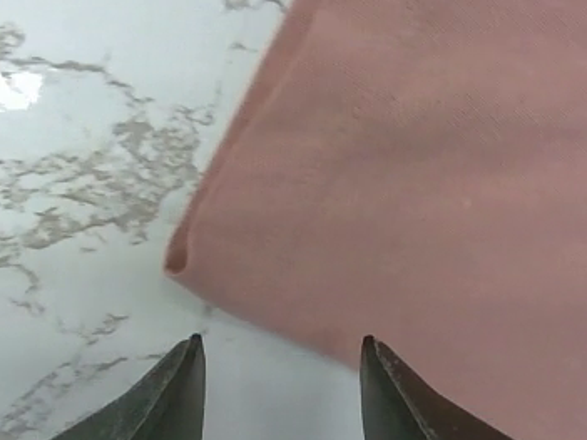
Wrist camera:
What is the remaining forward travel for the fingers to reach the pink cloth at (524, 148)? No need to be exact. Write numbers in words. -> six centimetres
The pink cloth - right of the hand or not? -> yes
